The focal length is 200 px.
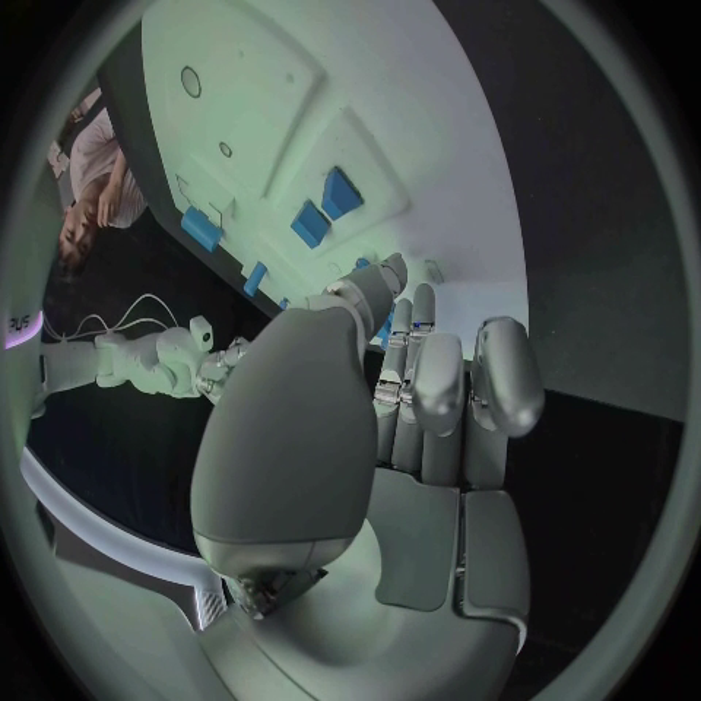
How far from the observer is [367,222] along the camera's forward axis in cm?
11.6

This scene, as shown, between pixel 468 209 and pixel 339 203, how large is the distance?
0.223ft

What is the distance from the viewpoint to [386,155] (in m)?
0.081

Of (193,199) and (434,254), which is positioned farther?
(193,199)

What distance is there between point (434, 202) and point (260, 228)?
18.0 centimetres

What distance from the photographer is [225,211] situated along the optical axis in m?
0.157

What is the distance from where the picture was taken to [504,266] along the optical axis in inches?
3.82

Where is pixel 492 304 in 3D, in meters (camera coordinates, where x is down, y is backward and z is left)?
(-0.028, -0.126, -0.105)

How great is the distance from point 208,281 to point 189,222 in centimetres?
55.5

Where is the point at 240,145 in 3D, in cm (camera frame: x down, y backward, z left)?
(-11.2, -9.4, 7.7)

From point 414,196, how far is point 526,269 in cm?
7.7

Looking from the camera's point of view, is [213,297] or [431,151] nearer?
[431,151]

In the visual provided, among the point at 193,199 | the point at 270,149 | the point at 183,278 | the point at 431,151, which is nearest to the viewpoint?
the point at 431,151

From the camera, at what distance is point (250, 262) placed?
0.878 ft

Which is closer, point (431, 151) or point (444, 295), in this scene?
point (431, 151)

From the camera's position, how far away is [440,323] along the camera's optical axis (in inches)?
7.11

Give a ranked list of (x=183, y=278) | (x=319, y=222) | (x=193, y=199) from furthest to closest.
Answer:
(x=183, y=278) → (x=193, y=199) → (x=319, y=222)

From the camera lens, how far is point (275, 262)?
230 millimetres

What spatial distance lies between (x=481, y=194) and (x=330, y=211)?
78 millimetres

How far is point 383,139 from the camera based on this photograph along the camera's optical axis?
0.244ft

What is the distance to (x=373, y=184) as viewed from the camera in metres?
0.093

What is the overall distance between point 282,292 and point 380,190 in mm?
250

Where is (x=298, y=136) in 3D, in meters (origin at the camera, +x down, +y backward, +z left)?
(-0.098, -0.086, 0.031)
